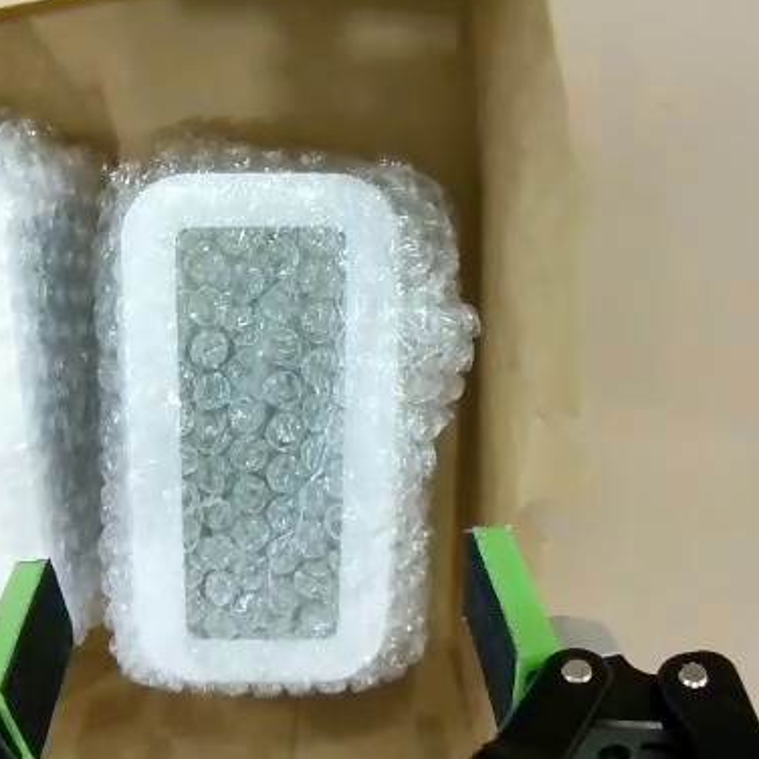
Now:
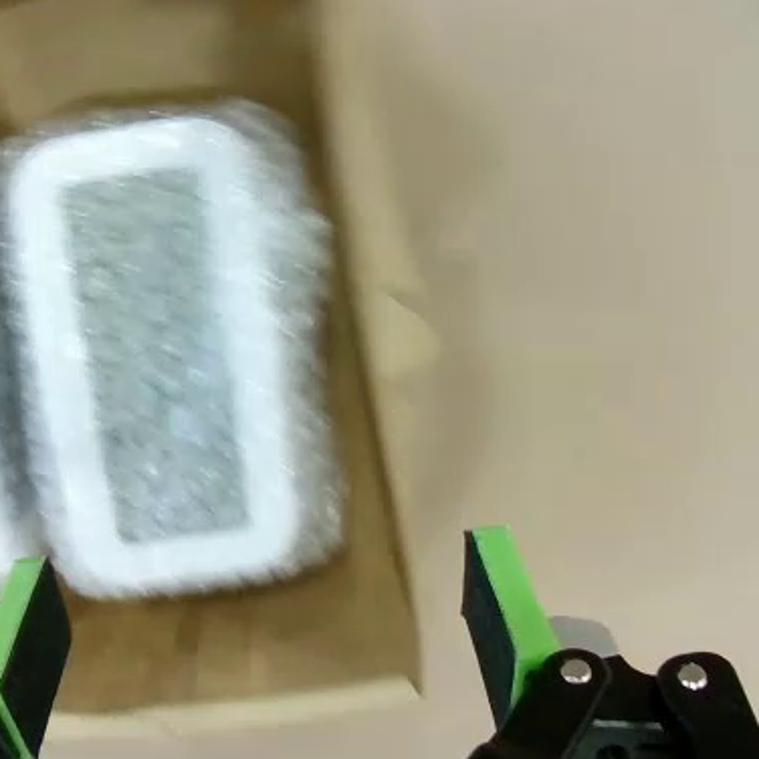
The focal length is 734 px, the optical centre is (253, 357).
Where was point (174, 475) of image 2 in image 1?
[262, 574]
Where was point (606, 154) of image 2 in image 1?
[748, 270]
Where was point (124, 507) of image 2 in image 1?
[199, 600]
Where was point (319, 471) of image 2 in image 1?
[418, 588]
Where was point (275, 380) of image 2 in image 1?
[393, 486]
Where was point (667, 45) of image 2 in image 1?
out of view
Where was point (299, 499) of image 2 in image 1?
[393, 616]
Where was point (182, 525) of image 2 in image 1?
[260, 628]
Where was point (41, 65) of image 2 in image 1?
[159, 74]
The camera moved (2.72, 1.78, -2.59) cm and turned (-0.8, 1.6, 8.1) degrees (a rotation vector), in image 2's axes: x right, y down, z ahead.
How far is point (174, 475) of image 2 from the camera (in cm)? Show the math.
Match in image 1: (262, 574)
Lens distortion: small
With the camera's turn undone = (262, 574) rotated by (0.8, -1.6, -8.1) degrees = (271, 561)
Parallax in x = 271 - 174 = 97 px
Pixels from centre = 271 - 253 = 18 px
Depth = (focal length * move right - pixels from centre * move ahead) / parallax = (734 * 2.72 - 18 * (-2.59)) / 97 = (1996.48 - (-46.62)) / 97 = 2043.1 / 97 = 21.1 cm
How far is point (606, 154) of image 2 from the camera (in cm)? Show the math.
Match in image 1: (748, 270)
Lens distortion: too large to triangulate
Depth ~ 23.4 cm
